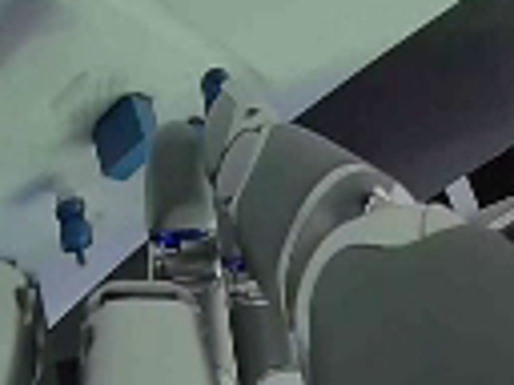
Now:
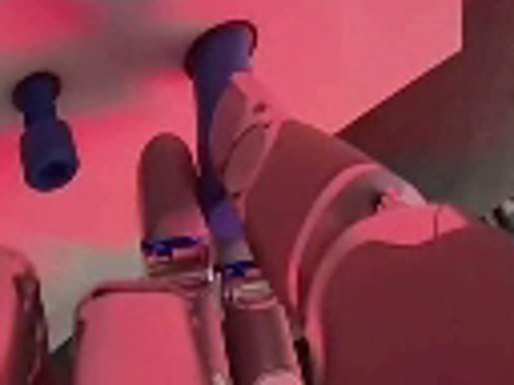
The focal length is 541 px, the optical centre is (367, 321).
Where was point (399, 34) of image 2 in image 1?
out of view
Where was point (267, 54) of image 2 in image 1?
out of view
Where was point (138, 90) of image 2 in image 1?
out of view
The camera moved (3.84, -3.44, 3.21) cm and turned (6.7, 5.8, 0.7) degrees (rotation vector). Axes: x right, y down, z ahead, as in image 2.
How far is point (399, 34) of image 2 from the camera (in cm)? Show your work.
In image 1: out of view, so can't triangulate
Depth by eye ≈ 19.8 cm
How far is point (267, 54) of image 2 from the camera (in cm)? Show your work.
In image 1: out of view, so can't triangulate
Depth by eye ≈ 15.8 cm
